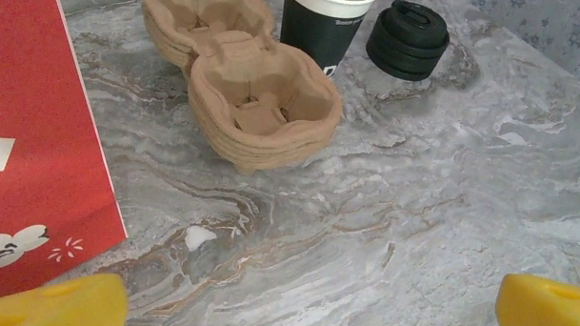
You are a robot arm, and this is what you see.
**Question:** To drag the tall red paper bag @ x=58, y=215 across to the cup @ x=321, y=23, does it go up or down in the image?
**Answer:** up

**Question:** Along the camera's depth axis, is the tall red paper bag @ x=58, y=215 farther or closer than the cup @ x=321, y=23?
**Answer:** closer

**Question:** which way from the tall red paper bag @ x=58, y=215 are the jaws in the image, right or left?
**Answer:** right

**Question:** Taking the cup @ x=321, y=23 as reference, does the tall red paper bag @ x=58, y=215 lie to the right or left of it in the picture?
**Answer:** left

